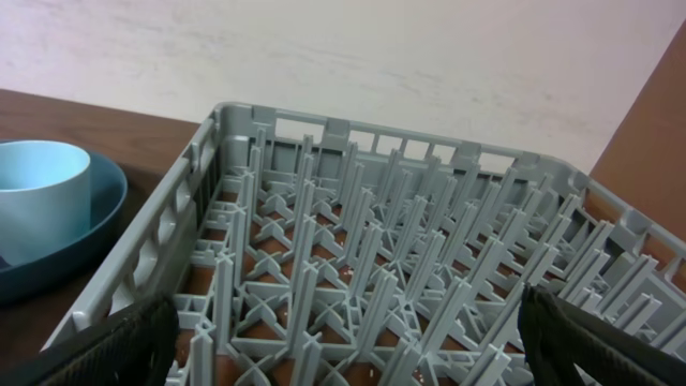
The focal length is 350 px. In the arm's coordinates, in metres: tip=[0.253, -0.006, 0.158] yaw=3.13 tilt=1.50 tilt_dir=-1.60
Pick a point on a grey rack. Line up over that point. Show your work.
Grey rack: pixel (346, 257)
Going straight down, the gripper lands: below the image
Gap right in the image ~ 0.033 m
Gap up in the image ~ 0.211 m
Image right, in the arm's axes = (cos(yaw), sin(yaw)) = (cos(3.13), sin(3.13)) = (-1.000, 0.012)
Image up, in the arm's axes = (-sin(yaw), cos(yaw)) = (-0.012, -1.000)
Move = gap right * image right + gap up * image up = 0.033 * (-1.000, 0.012) + 0.211 * (-0.012, -1.000) = (-0.036, -0.211) m
Target = tip + move = (0.253, -0.006) + (-0.036, -0.211) = (0.217, -0.217) m
Length of the move = sqrt((-0.036)**2 + (-0.211)**2) = 0.214 m
Already lined up (within 0.02 m)? 0.214 >= 0.02, so no
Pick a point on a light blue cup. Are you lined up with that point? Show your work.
Light blue cup: pixel (44, 165)
Going straight down, the gripper lands: below the image
Gap right in the image ~ -0.234 m
Gap up in the image ~ 0.193 m
Image right, in the arm's axes = (cos(yaw), sin(yaw)) = (cos(3.13), sin(3.13)) = (-1.000, 0.012)
Image up, in the arm's axes = (-sin(yaw), cos(yaw)) = (-0.012, -1.000)
Move = gap right * image right + gap up * image up = -0.234 * (-1.000, 0.012) + 0.193 * (-0.012, -1.000) = (0.232, -0.196) m
Target = tip + move = (0.253, -0.006) + (0.232, -0.196) = (0.485, -0.202) m
Length of the move = sqrt(0.232**2 + (-0.196)**2) = 0.304 m
Lined up (within 0.02 m)? 0.304 >= 0.02, so no
